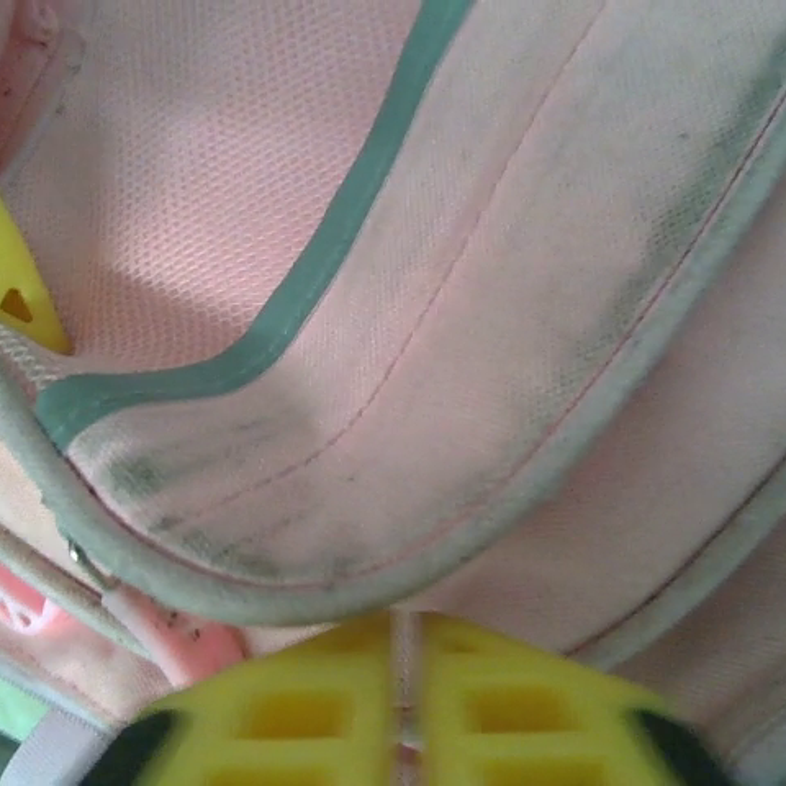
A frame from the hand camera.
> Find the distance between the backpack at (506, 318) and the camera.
8.8 cm
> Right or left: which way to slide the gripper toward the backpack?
Right
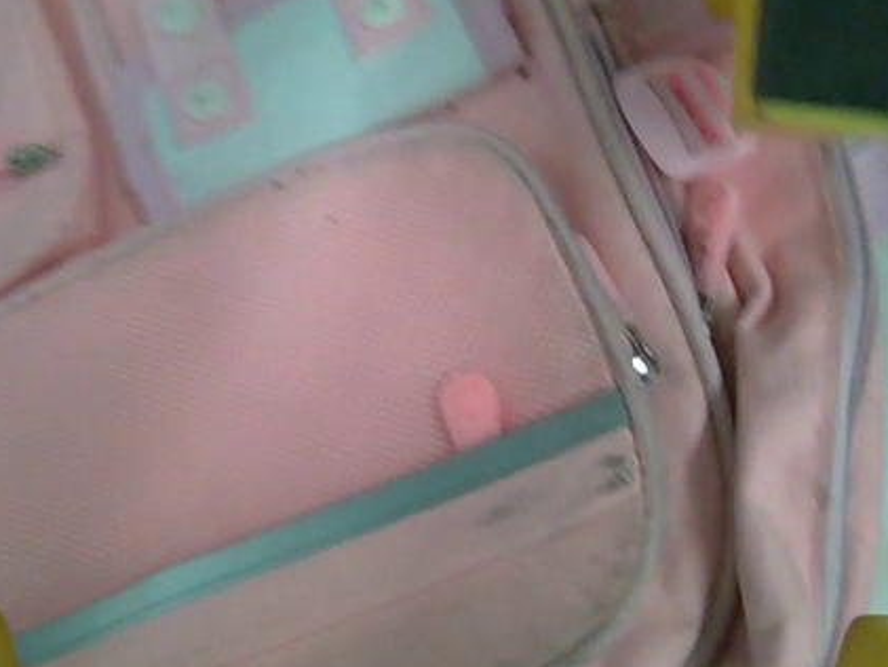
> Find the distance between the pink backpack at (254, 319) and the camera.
21.7 cm
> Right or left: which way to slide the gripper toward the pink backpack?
Left
